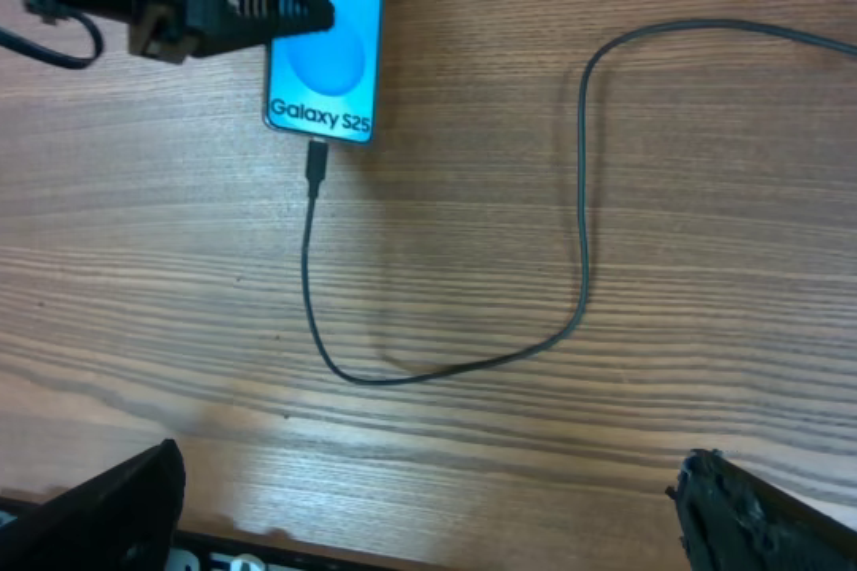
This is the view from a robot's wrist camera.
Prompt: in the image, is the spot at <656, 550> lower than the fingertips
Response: yes

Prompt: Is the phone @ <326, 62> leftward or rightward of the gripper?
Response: left

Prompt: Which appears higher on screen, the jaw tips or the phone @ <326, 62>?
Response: the phone @ <326, 62>

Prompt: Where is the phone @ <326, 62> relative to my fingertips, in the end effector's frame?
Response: 6.5 centimeters to the left, then 6.4 centimeters up, then 26.5 centimeters forward

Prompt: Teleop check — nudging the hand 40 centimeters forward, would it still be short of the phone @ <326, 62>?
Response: no

